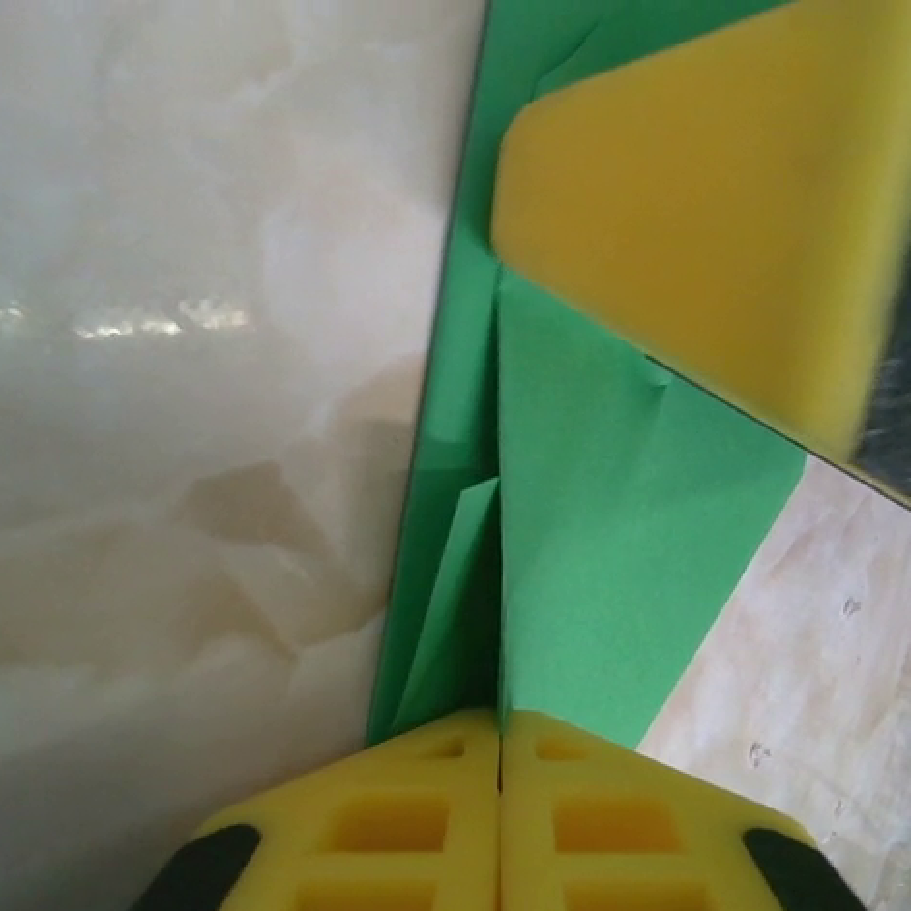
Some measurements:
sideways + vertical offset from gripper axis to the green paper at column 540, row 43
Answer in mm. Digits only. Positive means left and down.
[-4, -77]
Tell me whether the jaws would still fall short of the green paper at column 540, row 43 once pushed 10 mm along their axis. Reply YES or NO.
YES.
